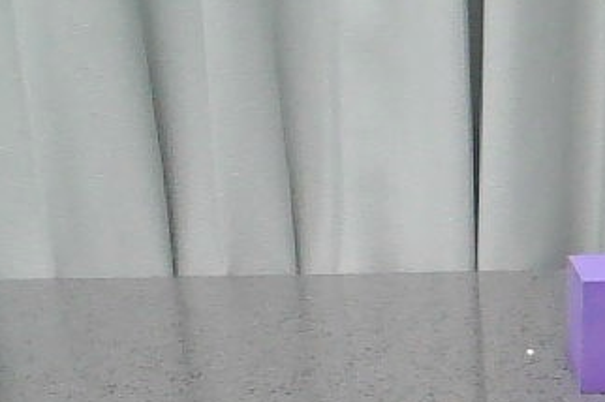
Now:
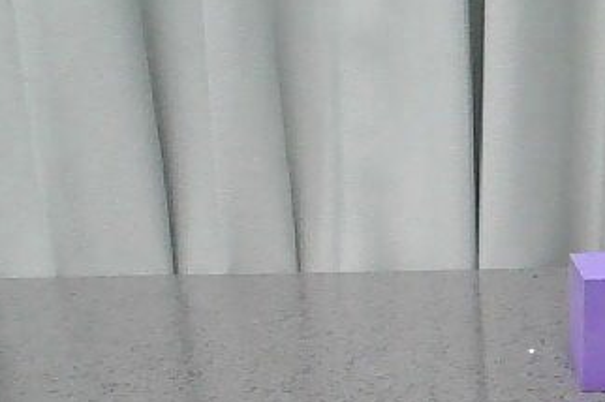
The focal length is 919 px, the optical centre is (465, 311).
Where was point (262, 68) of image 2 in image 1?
[261, 70]
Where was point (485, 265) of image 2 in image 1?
[484, 267]
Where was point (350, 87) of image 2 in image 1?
[349, 89]
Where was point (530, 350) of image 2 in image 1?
[529, 351]
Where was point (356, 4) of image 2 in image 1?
[355, 6]
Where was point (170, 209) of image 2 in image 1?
[169, 211]
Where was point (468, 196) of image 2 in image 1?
[467, 197]
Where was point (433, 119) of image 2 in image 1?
[432, 121]
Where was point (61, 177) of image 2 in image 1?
[60, 179]
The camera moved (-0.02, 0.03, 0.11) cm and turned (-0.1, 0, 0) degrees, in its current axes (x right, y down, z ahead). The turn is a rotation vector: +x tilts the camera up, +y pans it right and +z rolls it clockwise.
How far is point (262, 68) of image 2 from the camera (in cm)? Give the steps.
Same point in image 1: (261, 70)
Lens distortion: small
Without the rotation = (261, 70) rotated by (0.1, 0, 0) degrees = (261, 68)
Shift in x = 261 - 262 = -1 px, too small to triangulate
Depth by eye: about 68.4 cm
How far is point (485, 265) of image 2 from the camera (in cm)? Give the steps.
Same point in image 1: (484, 267)
Lens distortion: small
Without the rotation = (484, 267) rotated by (0.1, 0, 0) degrees = (484, 265)
Shift in x = 484 - 485 = -1 px, too small to triangulate
Depth by eye: about 72.7 cm
